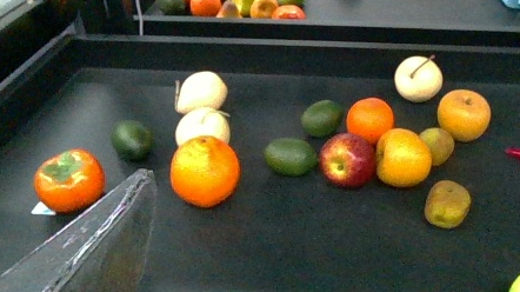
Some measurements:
Query: Let me check the distance from the orange persimmon located at (71, 177) to the red apple located at (346, 159). Report lengths in millimetres.
Result: 378
Query: How wide does the red apple measure? Report lengths in millimetres.
Result: 80
